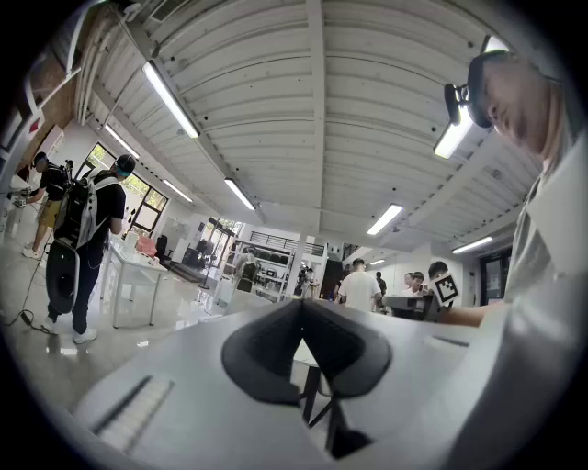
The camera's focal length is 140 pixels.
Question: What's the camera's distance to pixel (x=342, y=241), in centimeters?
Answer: Approximately 423.1 cm

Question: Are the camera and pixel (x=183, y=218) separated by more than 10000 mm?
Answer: No

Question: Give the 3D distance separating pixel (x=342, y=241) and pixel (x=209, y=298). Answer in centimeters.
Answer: Approximately 417.3 cm

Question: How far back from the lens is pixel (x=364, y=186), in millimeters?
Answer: Approximately 2212 mm

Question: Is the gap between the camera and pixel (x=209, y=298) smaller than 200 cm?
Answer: No

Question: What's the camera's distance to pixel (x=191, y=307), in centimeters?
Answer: Approximately 220.3 cm

